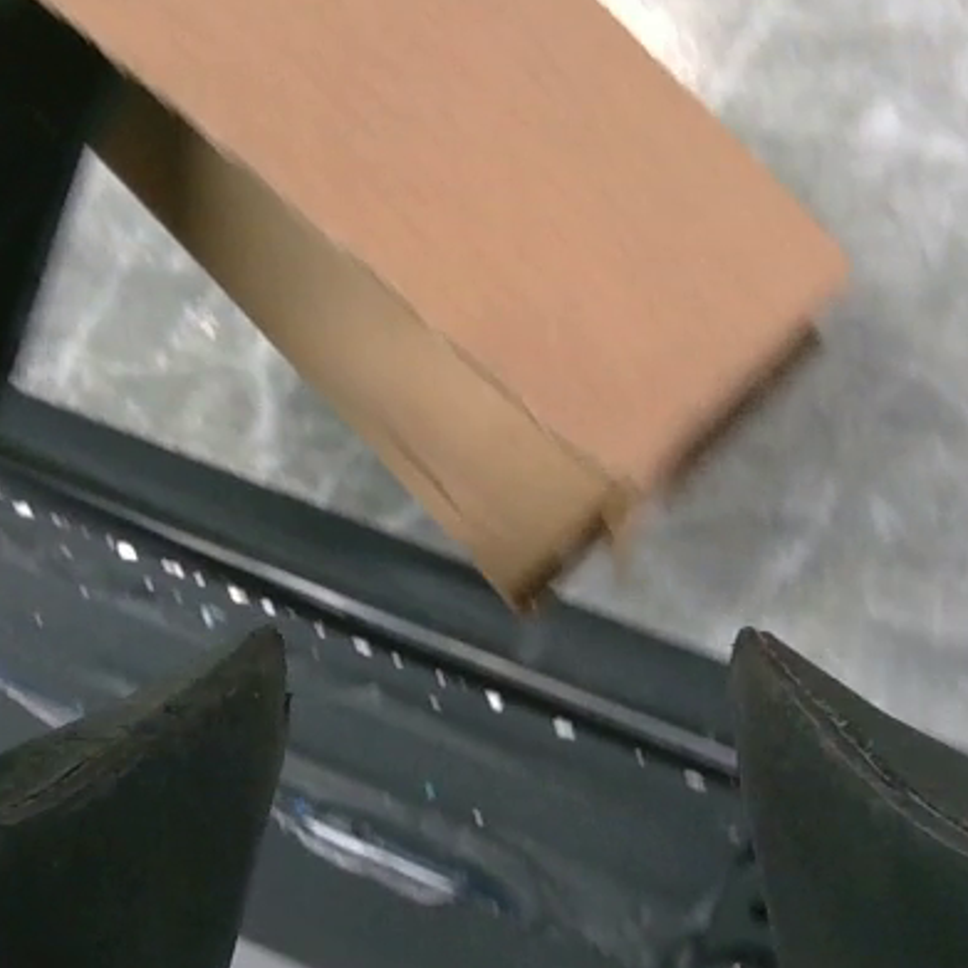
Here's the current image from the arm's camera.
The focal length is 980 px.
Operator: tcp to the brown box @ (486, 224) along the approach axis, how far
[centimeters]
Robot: 1.1 cm
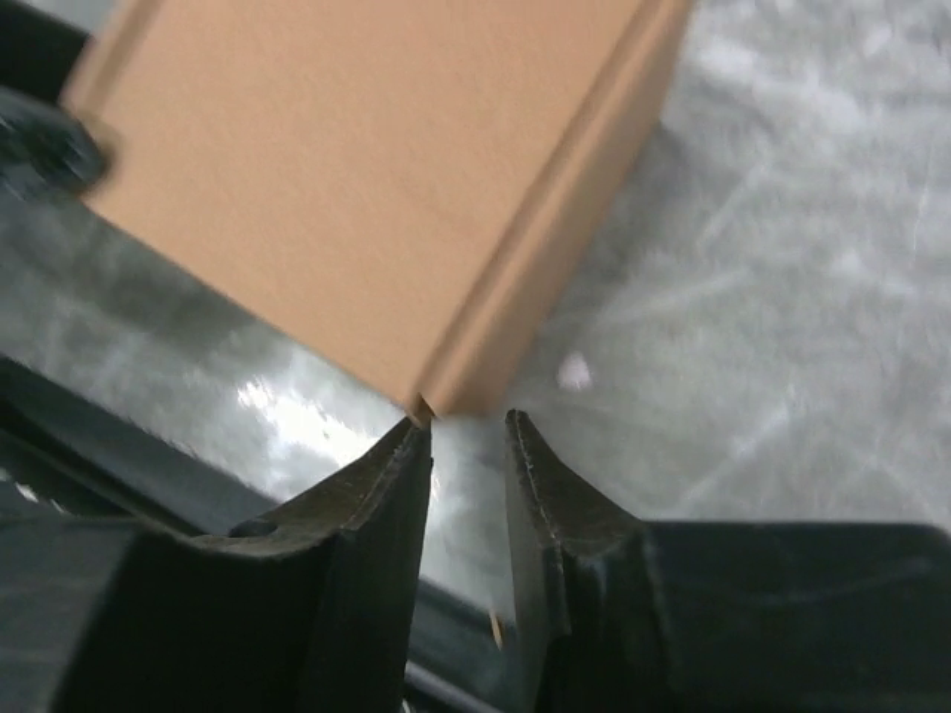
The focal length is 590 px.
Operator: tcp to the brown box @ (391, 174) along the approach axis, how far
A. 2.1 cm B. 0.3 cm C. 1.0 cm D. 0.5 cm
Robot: A
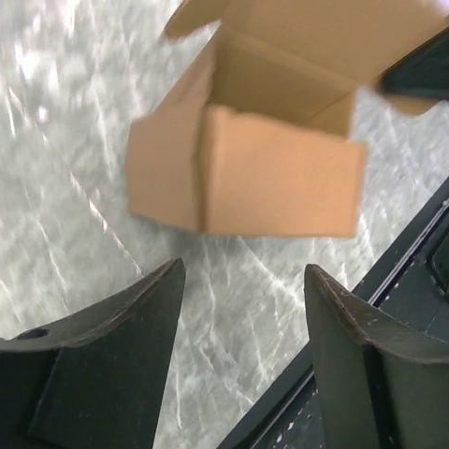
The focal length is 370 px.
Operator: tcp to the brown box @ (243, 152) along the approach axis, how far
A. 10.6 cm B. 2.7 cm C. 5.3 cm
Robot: C
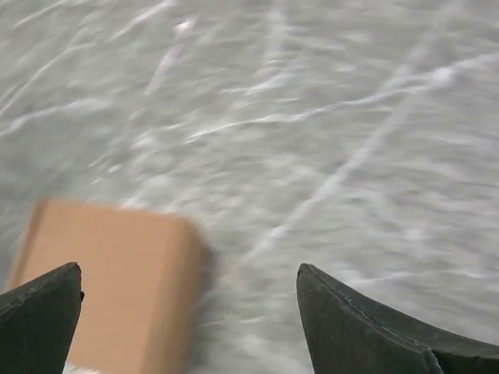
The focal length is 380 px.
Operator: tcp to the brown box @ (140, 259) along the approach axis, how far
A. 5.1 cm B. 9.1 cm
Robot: A
